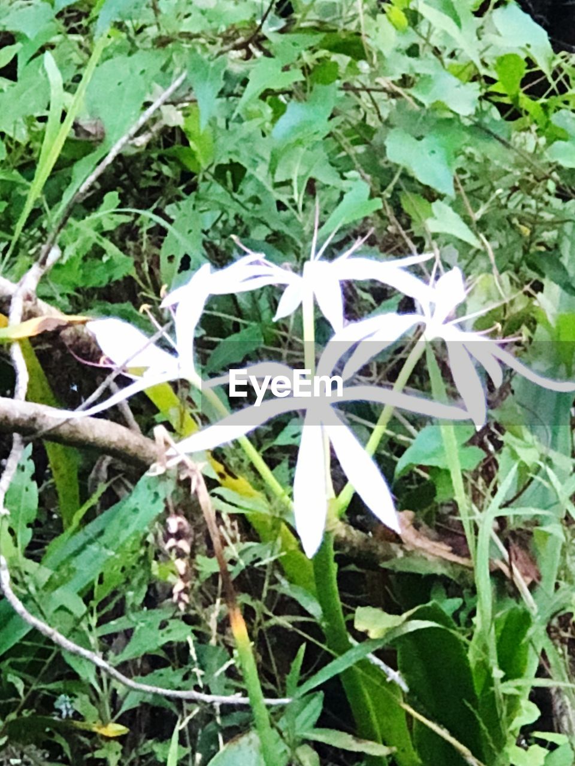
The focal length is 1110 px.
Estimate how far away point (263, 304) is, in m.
1.23
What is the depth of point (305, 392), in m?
0.81
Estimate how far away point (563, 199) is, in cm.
130.6
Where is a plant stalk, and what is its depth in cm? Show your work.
Position in the image: (451, 453)
Endpoints: (429, 344), (474, 560)
Size in pixels = √((474 - 429)² + (560 - 344)²) = 221 px
Actual size ≈ 19.4 cm
Distance from the camera = focal length × actual size / size in pixels = 1110 × 19.4 / 221 = 97.4 cm
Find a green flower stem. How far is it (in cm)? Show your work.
Position in the image: (329, 577)
Endpoints: (306, 294), (371, 761)
Size in pixels = √((371 - 306)² + (761 - 294)²) = 472 px
Actual size ≈ 39.7 cm
Distance from the camera = focal length × actual size / size in pixels = 1110 × 39.7 / 472 = 93.4 cm
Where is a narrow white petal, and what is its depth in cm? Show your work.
Position in the image: (311, 489)
Endpoints: (309, 415), (309, 558)
Size in pixels = 558 - 415 = 143 px
Actual size ≈ 10.1 cm
Distance from the camera = focal length × actual size / size in pixels = 1110 × 10.1 / 143 = 78.4 cm
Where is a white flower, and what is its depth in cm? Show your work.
Position in the image: (317, 447)
Endpoints: (178, 443), (466, 418)
Size in pixels = √((466 - 178)² + (443 - 418)²) = 289 px
Actual size ≈ 20.6 cm
Distance from the camera = focal length × actual size / size in pixels = 1110 × 20.6 / 289 = 79.1 cm
